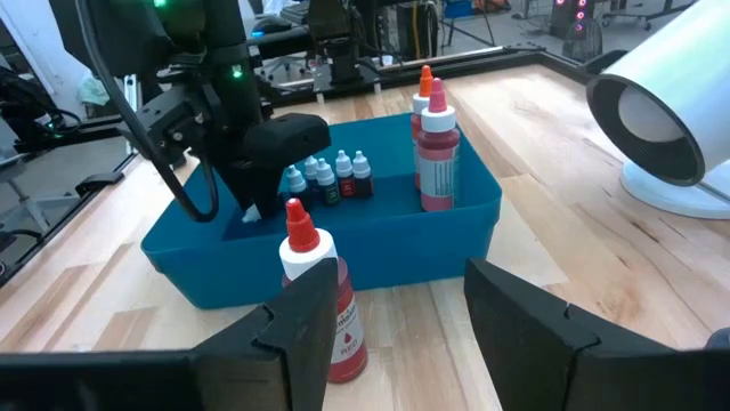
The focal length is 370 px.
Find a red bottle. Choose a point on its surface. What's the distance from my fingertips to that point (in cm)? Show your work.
Where the fingertips would meet: pixel (402, 270), depth ≈ 10.9 cm
Red bottle: pixel (439, 135), depth ≈ 30.0 cm
Ahead = object depth − fingertip depth = 30.0 − 10.9 = 19.1 cm
Right of the fingertips ≈ 4.9 cm
Down from the fingertips ≈ -7.7 cm
Distance = √(ahead² + right² + down²) = √(19.1² + 4.9² + (-7.7)²) = 21.2 cm
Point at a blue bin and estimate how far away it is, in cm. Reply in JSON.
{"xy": [404, 246], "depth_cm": 25.2}
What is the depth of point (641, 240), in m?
0.29
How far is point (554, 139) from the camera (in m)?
0.44
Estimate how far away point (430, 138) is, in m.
0.31
